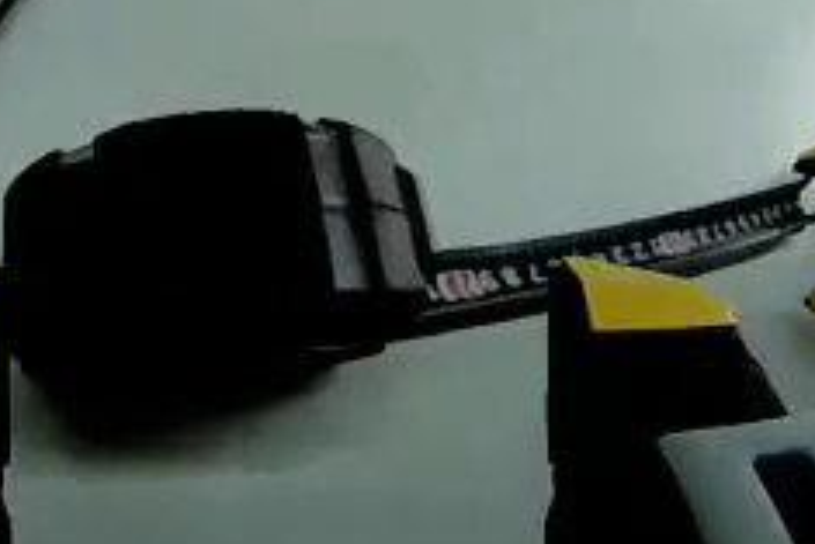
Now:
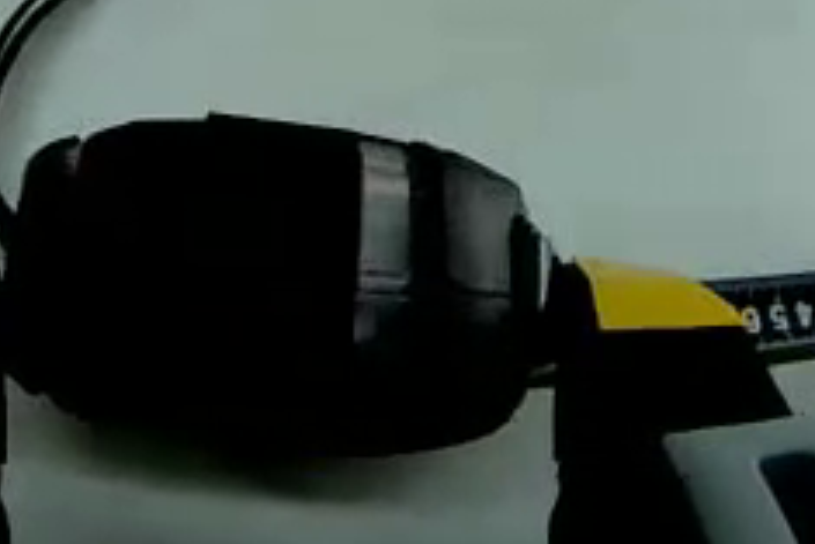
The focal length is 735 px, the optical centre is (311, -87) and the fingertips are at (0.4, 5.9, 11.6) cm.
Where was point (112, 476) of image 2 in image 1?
[80, 470]
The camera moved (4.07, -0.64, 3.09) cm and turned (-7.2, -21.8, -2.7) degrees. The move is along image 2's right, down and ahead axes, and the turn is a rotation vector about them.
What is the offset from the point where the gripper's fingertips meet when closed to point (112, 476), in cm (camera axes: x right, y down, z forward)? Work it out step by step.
Same point in image 1: (80, 470)
Lens distortion: too large to triangulate
Depth by eye ≈ 12.5 cm
Right of the camera ≈ -4.5 cm
Down from the camera ≈ 12.7 cm
From the fingertips = (right, down, depth) − fingertips = (-4.5, 12.7, 12.5) − (0.4, 5.9, 11.6) = (-4.9, 6.8, 0.9) cm
Between the fingers? no
